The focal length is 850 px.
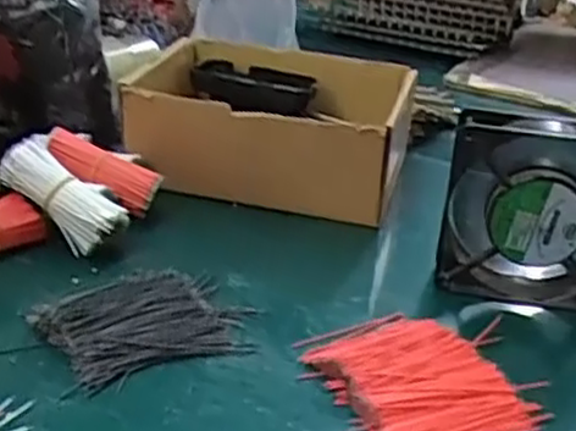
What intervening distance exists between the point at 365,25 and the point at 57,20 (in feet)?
2.628

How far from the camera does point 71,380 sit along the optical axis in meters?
0.459

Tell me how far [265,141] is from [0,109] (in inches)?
11.37

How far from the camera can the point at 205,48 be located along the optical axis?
0.847 meters

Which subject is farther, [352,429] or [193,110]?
[193,110]

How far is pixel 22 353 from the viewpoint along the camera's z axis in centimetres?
48.7

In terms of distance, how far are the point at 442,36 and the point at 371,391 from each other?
3.318 feet

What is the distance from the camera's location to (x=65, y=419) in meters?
0.431

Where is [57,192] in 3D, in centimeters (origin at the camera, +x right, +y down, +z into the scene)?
(-16.2, -1.6, 59.9)

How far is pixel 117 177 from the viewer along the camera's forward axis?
652 millimetres

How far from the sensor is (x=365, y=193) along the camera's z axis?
2.177ft

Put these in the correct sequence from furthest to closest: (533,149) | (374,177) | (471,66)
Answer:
(471,66) → (374,177) → (533,149)

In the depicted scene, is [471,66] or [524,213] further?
[471,66]

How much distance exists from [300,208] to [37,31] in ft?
0.852

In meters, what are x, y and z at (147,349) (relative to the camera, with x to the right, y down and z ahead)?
(-0.081, 0.077, 0.484)

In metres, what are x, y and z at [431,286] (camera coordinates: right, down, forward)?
(0.099, 0.049, 0.584)

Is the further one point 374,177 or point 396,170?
point 396,170

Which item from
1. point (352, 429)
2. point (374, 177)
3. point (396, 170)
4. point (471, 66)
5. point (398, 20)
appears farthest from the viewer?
point (398, 20)

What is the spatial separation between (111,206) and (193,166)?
0.111 meters

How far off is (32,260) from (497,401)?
1.070ft

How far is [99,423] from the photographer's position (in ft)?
1.410

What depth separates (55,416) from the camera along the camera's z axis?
431mm

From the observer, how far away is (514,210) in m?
0.543
